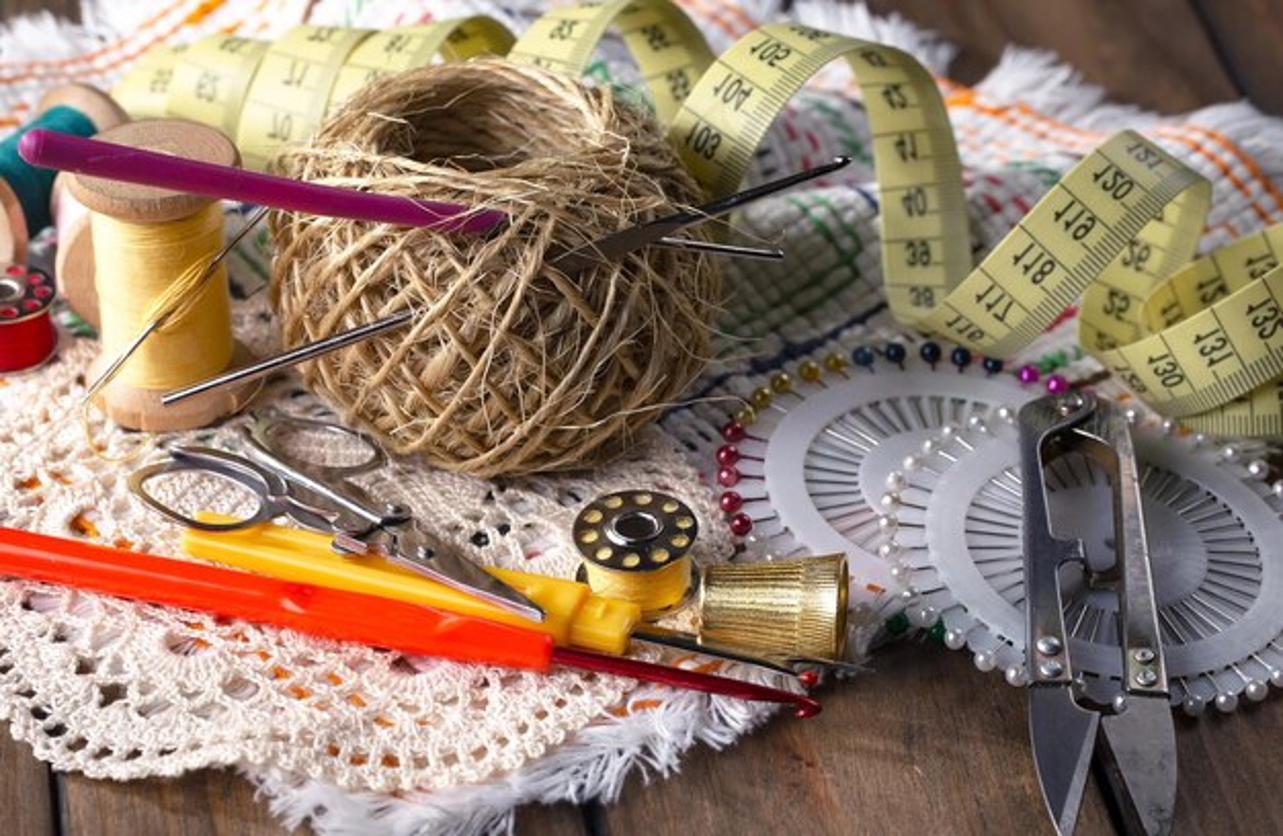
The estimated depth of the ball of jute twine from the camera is 49.5 cm.
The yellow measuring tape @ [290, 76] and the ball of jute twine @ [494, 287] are 11.4 cm apart.
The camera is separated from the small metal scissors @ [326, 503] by 49.5 cm.
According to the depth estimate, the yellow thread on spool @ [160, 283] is 52.0 cm from the camera.
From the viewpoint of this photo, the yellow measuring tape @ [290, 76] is 58.5 cm away.
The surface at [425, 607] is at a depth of 48.4 cm.
